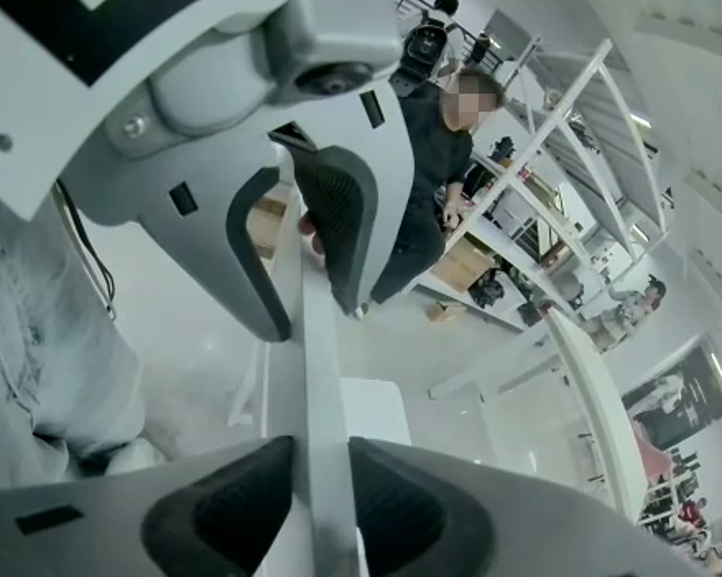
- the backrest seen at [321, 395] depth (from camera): 8 centimetres
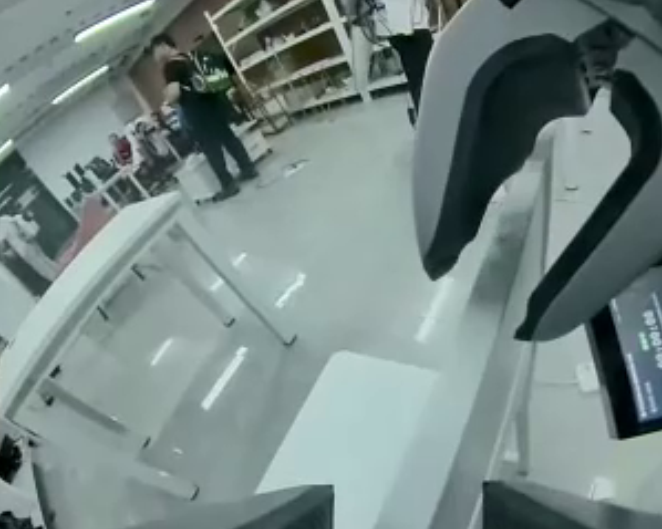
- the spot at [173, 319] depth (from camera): 220 centimetres
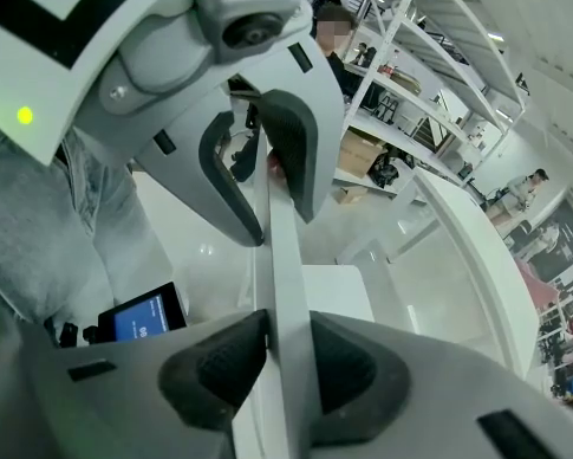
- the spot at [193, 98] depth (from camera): 7 centimetres
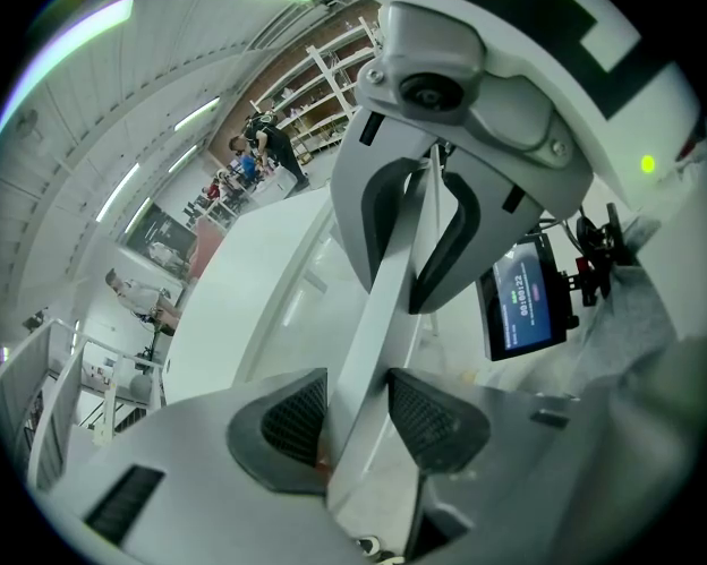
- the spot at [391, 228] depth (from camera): 11 centimetres
